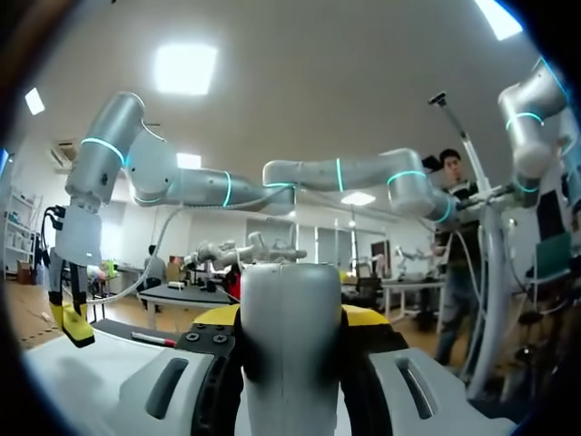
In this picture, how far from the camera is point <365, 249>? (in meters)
around 4.96 metres
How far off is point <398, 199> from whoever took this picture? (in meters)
around 0.46 metres
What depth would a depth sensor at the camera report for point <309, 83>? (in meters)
around 1.51 metres
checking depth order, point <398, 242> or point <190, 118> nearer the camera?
point <190, 118>
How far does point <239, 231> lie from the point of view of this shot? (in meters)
around 4.71 metres
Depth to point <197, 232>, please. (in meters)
around 4.17 metres
